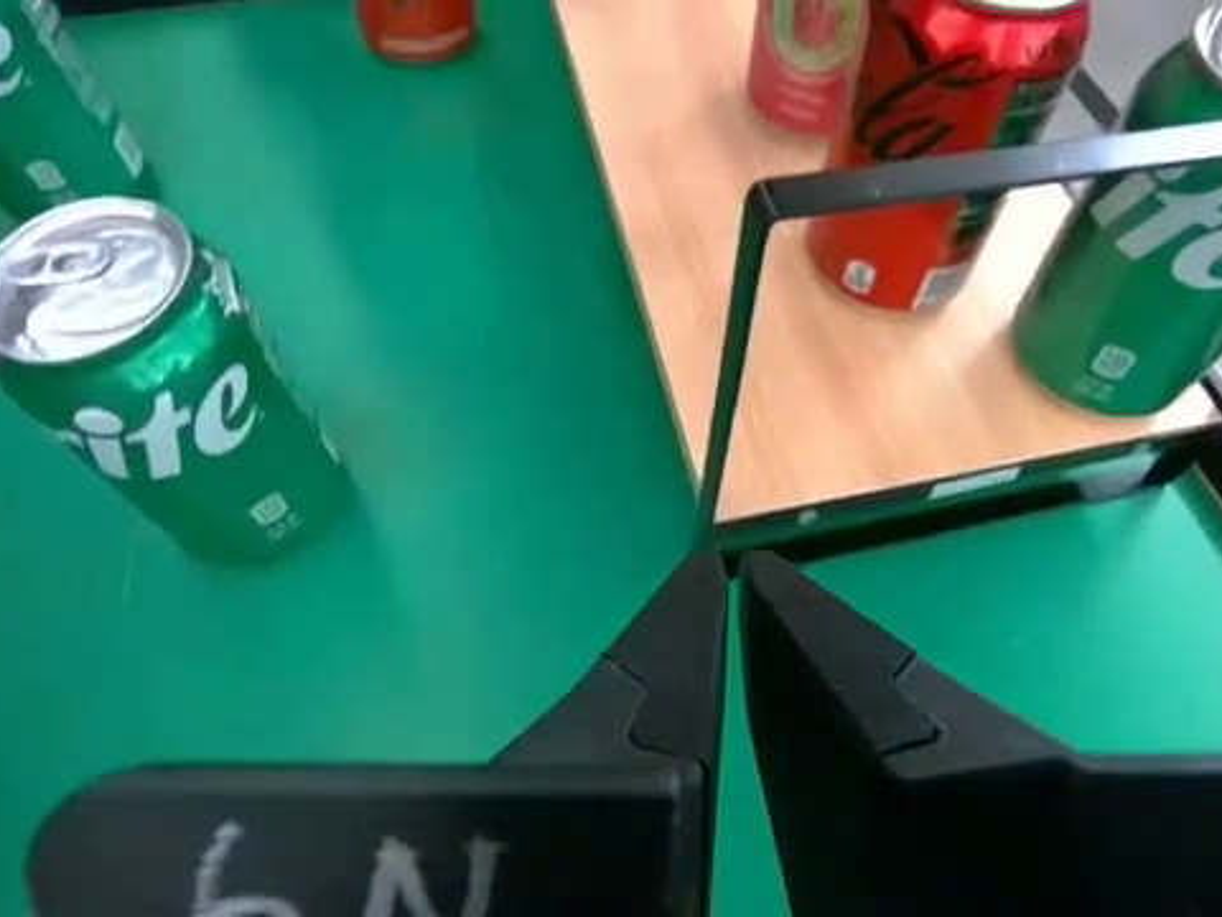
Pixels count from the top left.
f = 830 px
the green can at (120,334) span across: 0.064m
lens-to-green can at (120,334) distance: 0.204m
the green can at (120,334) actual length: 0.129m
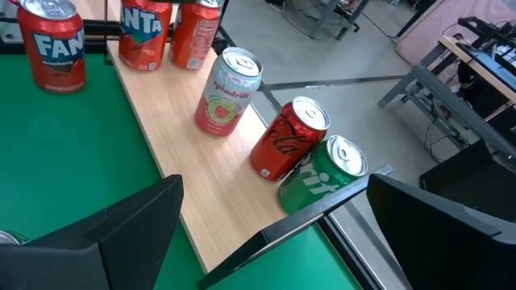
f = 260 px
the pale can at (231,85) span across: 0.062m
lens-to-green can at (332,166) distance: 0.288m
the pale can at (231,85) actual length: 0.128m
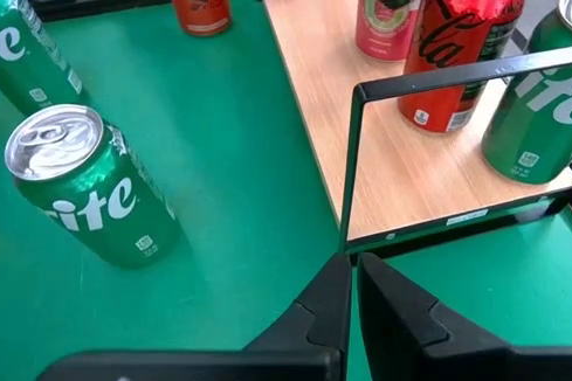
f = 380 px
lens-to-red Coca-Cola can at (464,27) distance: 0.230m
